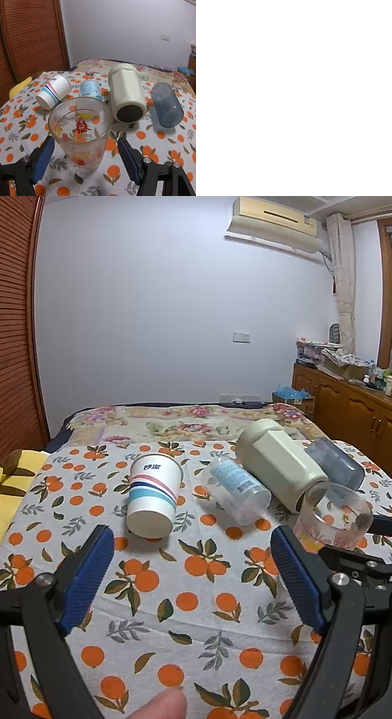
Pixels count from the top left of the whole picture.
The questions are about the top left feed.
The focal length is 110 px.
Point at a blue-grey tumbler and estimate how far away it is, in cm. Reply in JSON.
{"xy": [167, 104], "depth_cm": 18.2}
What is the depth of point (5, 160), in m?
0.169
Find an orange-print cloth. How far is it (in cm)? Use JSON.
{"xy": [160, 151], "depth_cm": 16.2}
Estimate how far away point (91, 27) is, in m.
1.673
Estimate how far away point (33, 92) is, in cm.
36.0
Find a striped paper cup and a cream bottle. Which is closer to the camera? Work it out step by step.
Striped paper cup: pixel (53, 93), depth ~ 25.8 cm
Cream bottle: pixel (126, 96), depth ~ 18.7 cm
Compare the depths: 18.7 < 25.8
Closer to the camera: cream bottle
